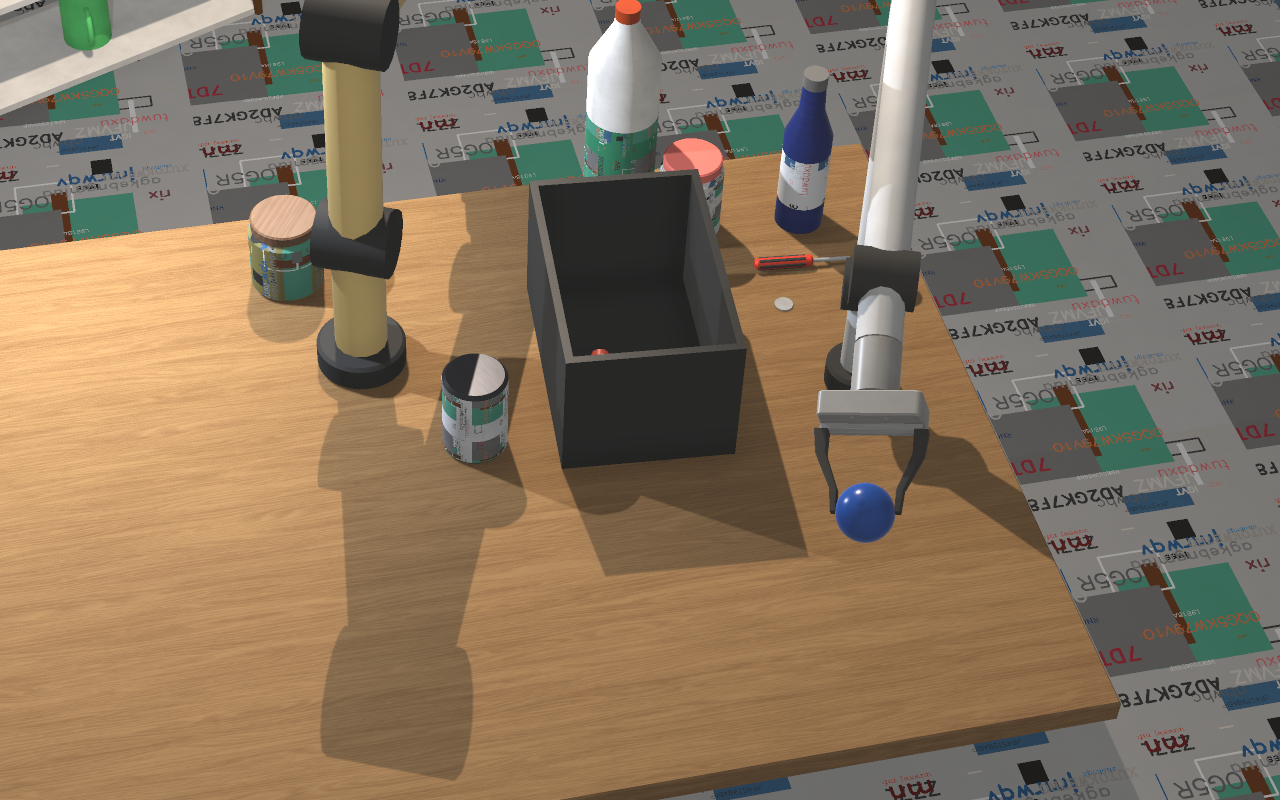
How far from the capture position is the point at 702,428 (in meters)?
2.812

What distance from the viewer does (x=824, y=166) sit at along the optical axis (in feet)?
9.999

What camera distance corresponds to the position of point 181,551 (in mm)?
2712

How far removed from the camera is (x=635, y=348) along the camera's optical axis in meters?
2.958

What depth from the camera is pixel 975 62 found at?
4.634 metres

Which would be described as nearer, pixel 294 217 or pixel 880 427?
pixel 880 427

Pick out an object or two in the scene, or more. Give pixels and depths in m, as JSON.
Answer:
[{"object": "screwdriver", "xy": [790, 261], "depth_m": 3.061}, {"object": "can", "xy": [475, 408], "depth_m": 2.752}]

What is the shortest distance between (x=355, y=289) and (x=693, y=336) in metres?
0.423

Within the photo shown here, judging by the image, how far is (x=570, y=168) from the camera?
4371 mm

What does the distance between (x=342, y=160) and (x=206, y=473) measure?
39.5 cm

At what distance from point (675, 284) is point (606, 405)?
0.325m

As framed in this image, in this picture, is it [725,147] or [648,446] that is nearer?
[648,446]

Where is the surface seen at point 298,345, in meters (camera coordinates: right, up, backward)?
(-0.402, 0.064, -2.938)

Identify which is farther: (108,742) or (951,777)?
(951,777)

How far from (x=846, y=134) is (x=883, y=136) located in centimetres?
198.3

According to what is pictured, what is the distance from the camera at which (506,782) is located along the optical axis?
2.523 m

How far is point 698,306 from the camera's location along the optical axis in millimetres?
2954

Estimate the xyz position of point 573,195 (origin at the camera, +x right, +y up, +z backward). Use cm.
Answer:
(-7.8, 23.9, -291.9)
